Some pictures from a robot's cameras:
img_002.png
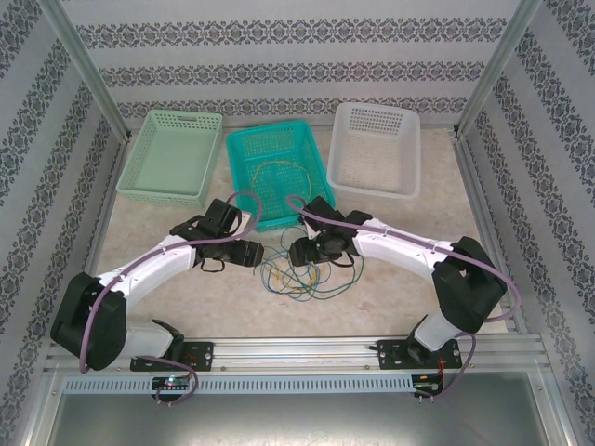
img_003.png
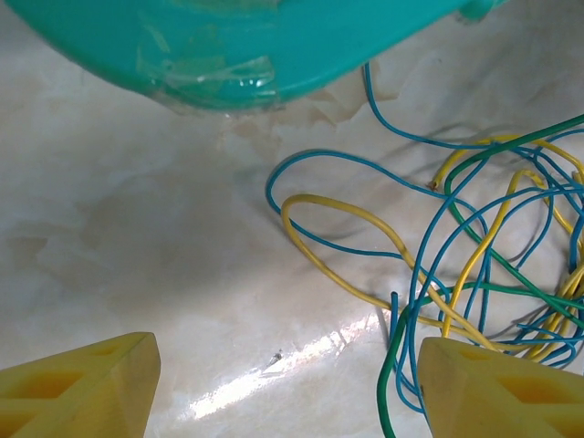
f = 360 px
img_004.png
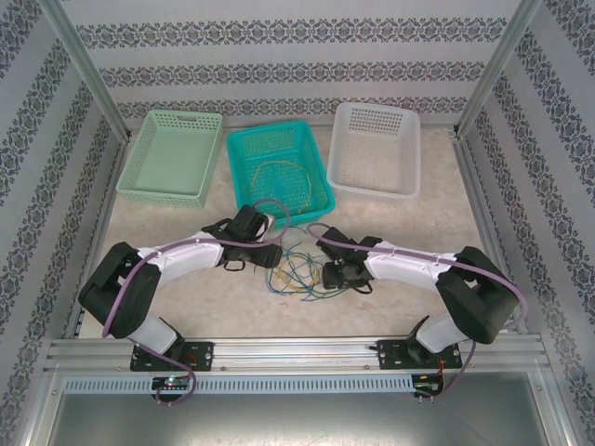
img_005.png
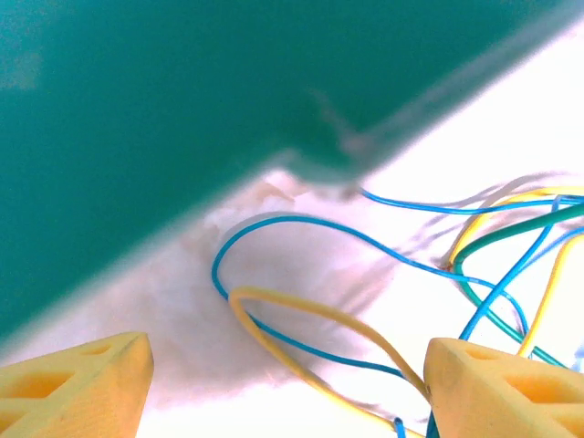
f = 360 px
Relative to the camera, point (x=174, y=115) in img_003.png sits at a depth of 14.7 centimetres.
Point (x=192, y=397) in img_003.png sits 15.2 centimetres from the camera.
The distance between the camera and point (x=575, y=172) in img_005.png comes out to 13.6 centimetres.
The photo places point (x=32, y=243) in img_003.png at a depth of 13.6 centimetres.
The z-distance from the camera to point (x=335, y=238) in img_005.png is 12.2 centimetres.
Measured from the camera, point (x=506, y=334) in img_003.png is 19.0 centimetres away.
